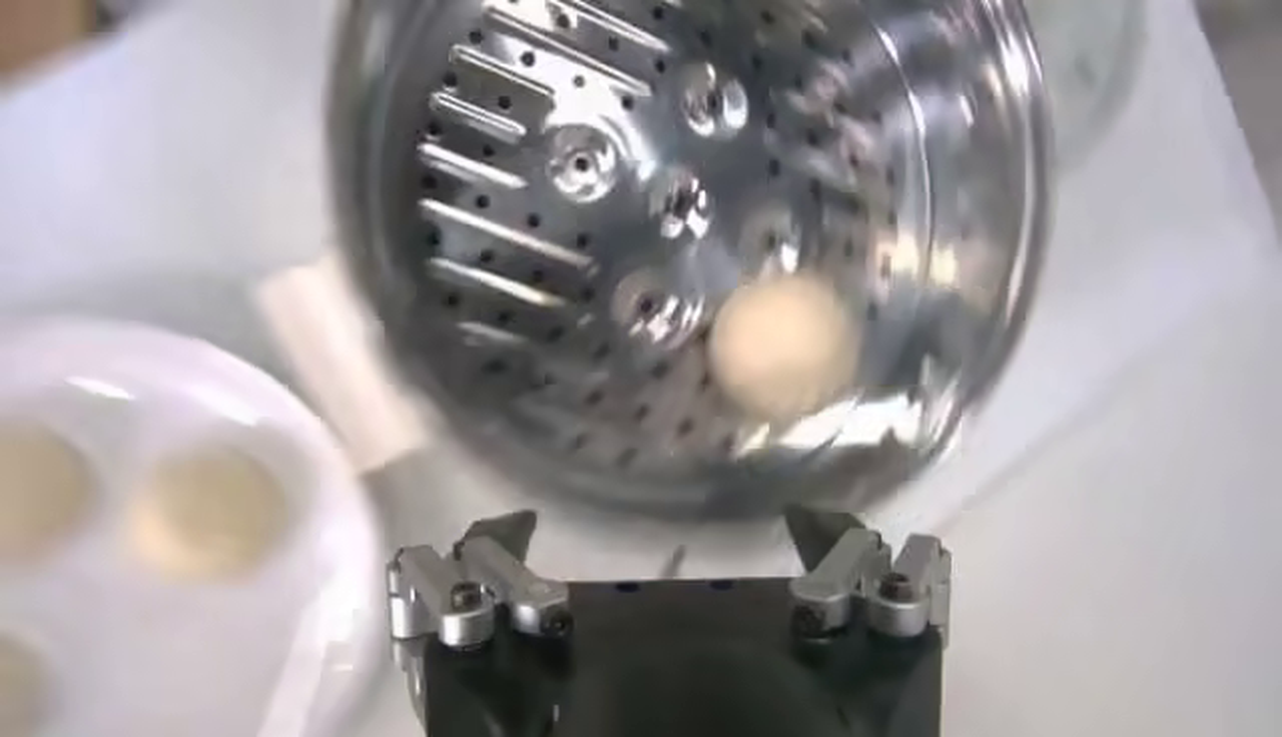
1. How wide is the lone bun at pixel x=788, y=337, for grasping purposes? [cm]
Approximately 7.2cm.
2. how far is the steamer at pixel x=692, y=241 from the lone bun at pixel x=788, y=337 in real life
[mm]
About 70mm apart.
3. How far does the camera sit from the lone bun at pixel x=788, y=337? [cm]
Close to 31.0cm.
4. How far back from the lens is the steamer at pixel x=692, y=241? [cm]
Its depth is about 33.3cm.
